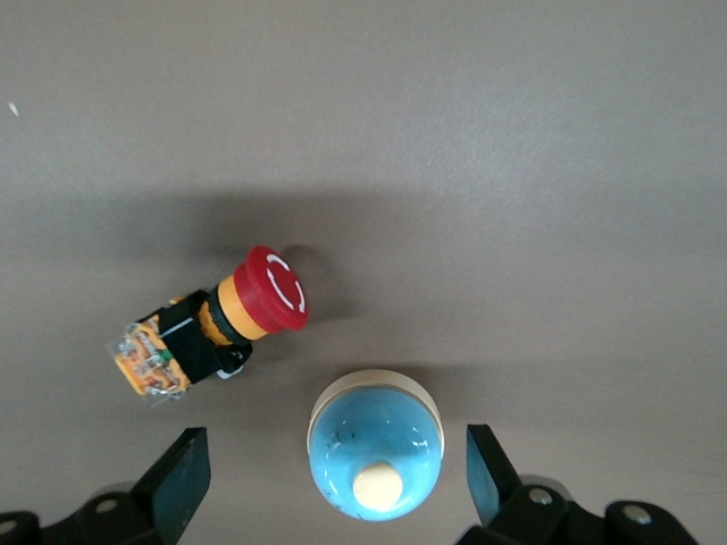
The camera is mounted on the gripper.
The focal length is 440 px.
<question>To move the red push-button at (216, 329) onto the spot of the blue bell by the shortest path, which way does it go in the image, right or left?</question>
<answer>right</answer>
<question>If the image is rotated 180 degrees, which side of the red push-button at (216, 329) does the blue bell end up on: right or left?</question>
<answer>left</answer>
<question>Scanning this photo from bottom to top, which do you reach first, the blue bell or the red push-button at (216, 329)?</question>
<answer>the blue bell</answer>
